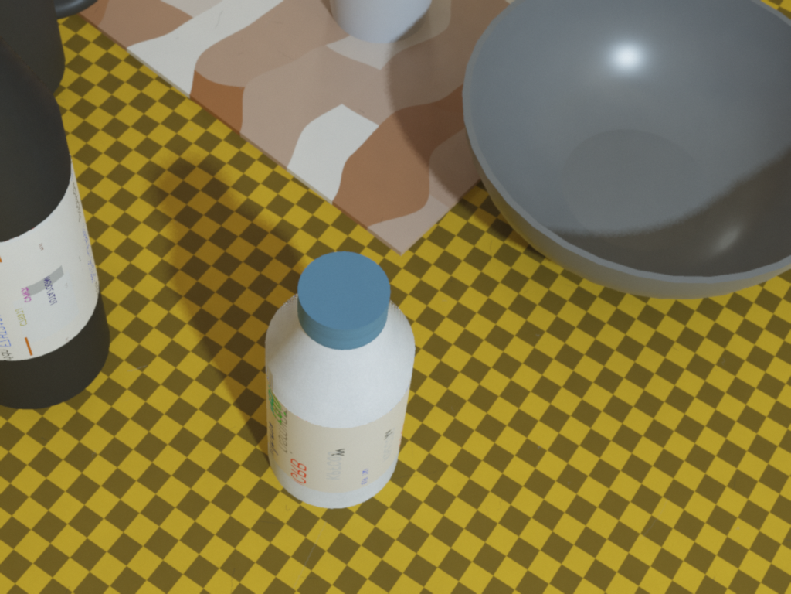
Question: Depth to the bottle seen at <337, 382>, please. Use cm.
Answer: 43.5 centimetres

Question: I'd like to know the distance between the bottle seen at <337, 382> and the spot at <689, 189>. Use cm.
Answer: 23.5 centimetres

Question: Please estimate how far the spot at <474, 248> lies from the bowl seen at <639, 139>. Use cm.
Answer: 9.9 centimetres

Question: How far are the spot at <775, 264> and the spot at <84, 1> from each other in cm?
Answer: 33.0 centimetres

